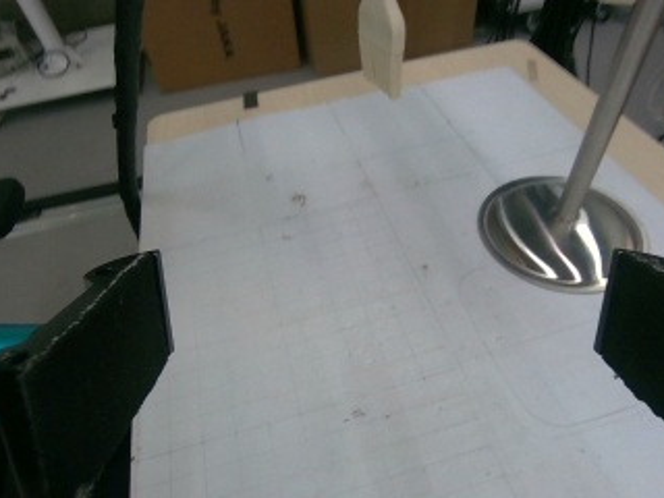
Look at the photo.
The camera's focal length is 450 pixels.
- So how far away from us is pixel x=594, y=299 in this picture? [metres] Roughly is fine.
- 0.37 m.
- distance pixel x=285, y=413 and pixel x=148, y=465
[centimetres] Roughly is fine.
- About 10 cm, straight-line.
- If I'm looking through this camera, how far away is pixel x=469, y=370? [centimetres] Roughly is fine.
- The depth is 34 cm.
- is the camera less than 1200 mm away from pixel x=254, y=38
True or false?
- False
